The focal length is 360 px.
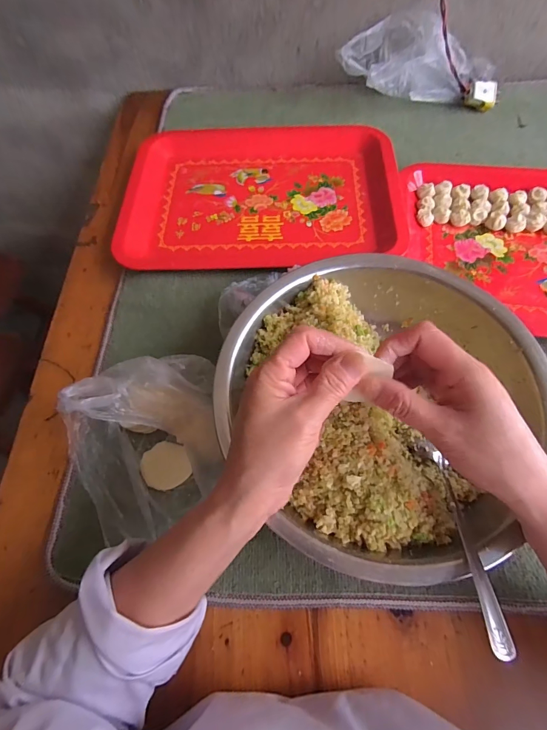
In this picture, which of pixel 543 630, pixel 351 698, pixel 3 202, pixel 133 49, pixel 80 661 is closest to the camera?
pixel 80 661

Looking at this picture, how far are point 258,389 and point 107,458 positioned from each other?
214 mm

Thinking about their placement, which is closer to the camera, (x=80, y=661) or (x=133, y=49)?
(x=80, y=661)

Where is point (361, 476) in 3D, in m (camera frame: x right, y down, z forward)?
(0.067, 0.086, 0.274)

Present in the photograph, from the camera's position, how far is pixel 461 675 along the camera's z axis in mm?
286

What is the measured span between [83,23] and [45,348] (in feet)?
1.799

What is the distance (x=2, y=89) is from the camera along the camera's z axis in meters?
0.655

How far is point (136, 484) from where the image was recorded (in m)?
0.347

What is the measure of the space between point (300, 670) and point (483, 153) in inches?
27.12

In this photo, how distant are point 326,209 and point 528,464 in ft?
1.323

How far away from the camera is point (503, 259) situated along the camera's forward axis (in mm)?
449

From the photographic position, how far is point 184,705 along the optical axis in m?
0.286

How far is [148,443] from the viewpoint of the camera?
368 mm

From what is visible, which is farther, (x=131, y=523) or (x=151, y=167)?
(x=151, y=167)

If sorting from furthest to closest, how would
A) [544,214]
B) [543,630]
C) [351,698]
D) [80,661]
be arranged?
[544,214], [543,630], [351,698], [80,661]

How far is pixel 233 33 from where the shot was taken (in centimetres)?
57.8

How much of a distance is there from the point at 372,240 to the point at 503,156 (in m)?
0.275

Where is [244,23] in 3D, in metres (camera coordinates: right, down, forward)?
(-0.047, -0.541, 0.567)

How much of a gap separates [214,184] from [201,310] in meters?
0.221

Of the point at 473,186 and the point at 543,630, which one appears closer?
the point at 543,630

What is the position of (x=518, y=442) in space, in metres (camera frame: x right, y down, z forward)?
(0.143, 0.045, 0.209)

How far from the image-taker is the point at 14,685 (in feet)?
0.722

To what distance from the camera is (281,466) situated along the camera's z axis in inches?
8.17
